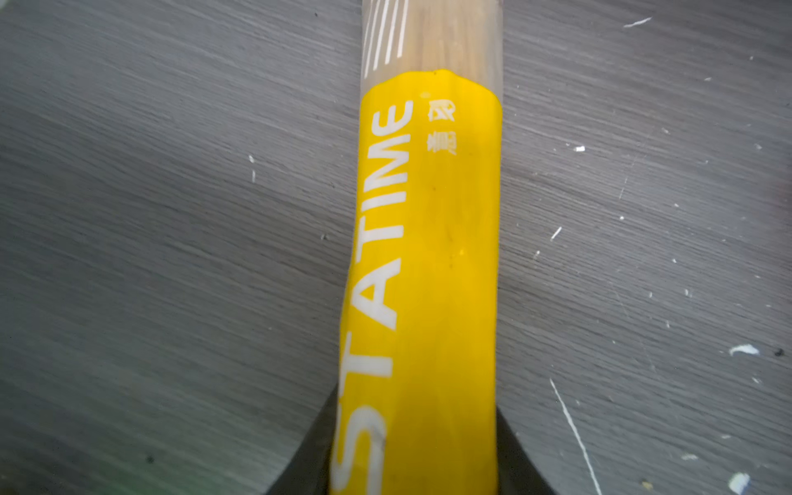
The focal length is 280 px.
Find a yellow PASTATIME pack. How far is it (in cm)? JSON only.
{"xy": [438, 305], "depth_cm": 7.1}
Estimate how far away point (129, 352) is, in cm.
13.4
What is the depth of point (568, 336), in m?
0.146
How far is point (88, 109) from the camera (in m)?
0.162
